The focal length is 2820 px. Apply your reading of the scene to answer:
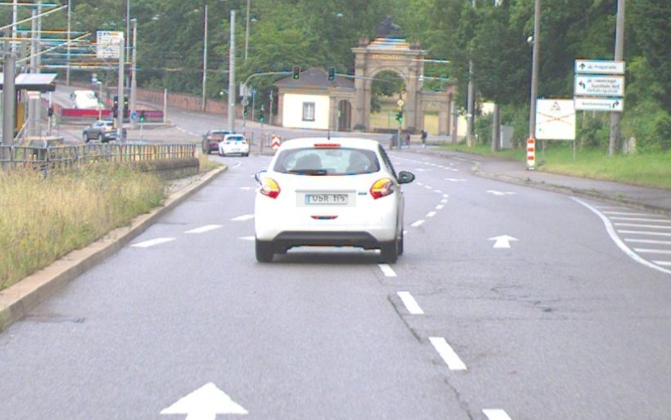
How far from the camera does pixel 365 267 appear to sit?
99.3 feet

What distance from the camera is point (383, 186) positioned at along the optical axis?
105ft

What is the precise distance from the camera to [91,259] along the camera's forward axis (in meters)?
29.0

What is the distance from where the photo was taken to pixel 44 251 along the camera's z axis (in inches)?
1042

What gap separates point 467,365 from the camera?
18664 millimetres

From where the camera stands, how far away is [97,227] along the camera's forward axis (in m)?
33.7

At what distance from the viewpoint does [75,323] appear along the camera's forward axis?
2174 cm

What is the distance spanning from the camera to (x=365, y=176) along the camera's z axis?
32.0m
